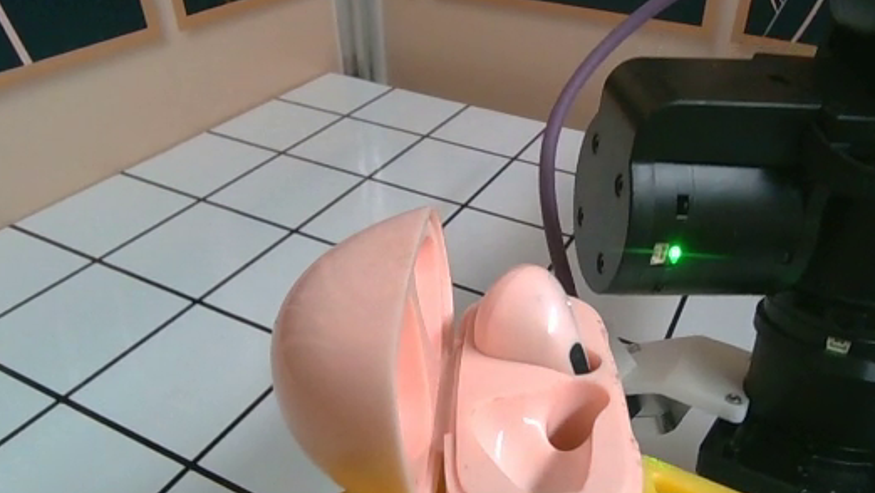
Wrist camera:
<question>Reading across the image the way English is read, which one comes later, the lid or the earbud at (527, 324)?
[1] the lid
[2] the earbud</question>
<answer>[2]</answer>
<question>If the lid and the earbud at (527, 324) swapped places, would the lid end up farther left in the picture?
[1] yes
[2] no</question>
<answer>[2]</answer>
